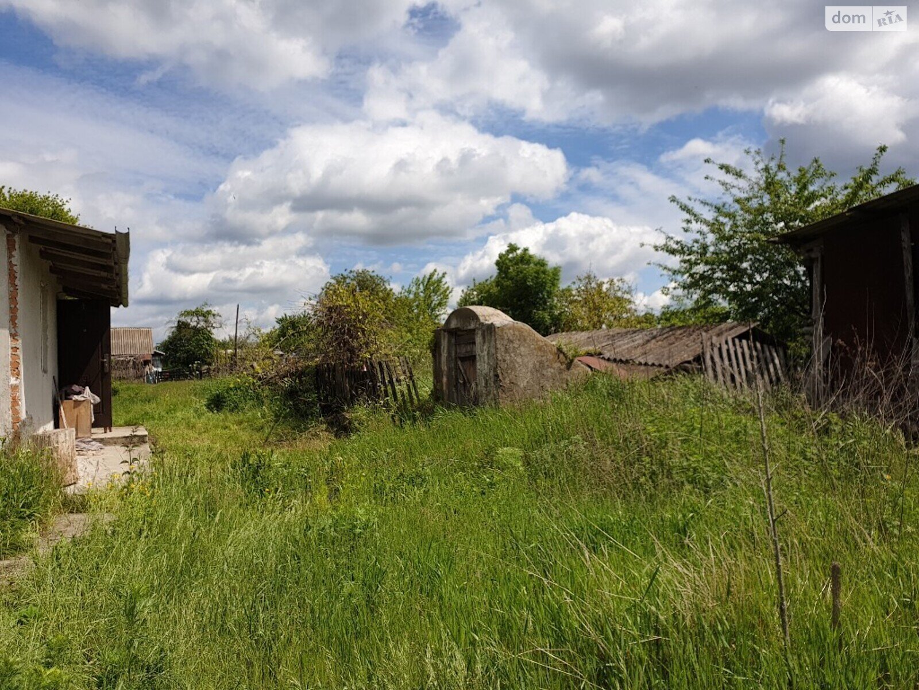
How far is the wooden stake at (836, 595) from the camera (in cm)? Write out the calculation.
Edge pixels: (836, 562), (836, 629)
Physical size ≈ 24.0 cm
Size in pixels = 629 - 562 = 67 px
Focal length ≈ 680 px
Distance = focal length × physical size / size in pixels = 680 × 24.0 / 67 = 243.6 cm
